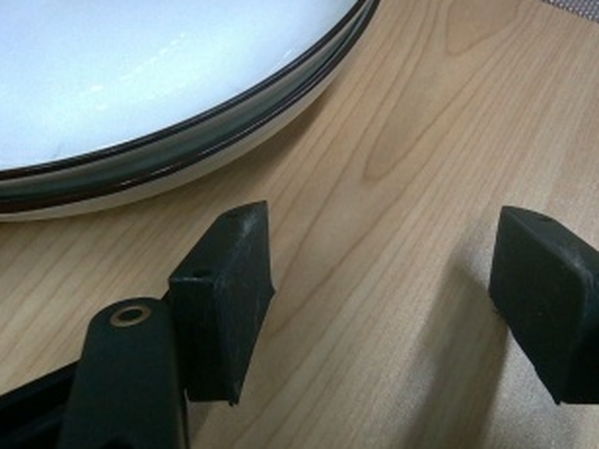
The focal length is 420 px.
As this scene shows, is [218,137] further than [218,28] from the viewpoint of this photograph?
No

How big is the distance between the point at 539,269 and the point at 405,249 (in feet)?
0.133

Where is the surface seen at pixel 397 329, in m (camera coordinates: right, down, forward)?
(0.024, 0.025, 0.100)

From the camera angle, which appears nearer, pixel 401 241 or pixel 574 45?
pixel 401 241

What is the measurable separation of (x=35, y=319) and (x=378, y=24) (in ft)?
0.447

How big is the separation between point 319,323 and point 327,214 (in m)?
0.030

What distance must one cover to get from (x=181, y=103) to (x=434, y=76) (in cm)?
8.0

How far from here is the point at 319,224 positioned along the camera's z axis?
0.114 m

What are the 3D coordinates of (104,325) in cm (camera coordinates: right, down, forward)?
(-2.9, 1.5, 6.6)

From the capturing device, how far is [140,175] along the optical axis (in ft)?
0.280

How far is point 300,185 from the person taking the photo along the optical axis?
0.120 meters

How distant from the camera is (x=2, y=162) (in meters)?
0.112

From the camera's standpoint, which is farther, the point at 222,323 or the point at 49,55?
the point at 49,55

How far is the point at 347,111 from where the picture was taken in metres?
0.130

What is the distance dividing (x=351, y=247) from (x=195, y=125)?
50mm

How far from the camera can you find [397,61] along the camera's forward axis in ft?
0.454

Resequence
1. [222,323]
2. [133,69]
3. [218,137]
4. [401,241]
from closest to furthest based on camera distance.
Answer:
[222,323]
[218,137]
[401,241]
[133,69]

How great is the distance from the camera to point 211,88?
127 millimetres

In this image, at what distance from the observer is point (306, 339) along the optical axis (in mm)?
101

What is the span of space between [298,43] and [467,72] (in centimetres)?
5.6

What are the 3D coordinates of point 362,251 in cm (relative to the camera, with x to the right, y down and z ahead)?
(1.7, 0.7, 11.0)

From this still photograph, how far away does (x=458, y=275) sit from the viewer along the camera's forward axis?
10.5 centimetres

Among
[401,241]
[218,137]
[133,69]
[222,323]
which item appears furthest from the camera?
[133,69]
